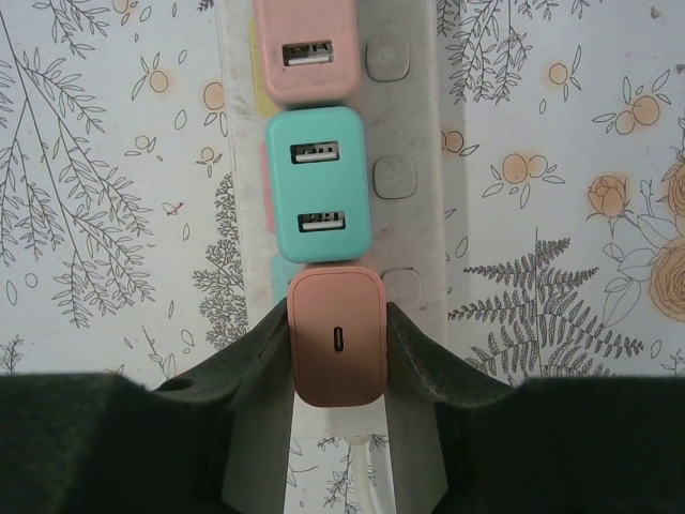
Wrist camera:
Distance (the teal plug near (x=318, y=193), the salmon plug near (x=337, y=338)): 0.042 m
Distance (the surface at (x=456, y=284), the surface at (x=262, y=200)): 0.095 m
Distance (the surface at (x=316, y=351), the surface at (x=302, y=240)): 0.033 m
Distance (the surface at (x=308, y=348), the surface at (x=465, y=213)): 0.103 m
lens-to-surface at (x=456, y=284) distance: 0.192 m
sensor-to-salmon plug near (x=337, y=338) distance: 0.121 m
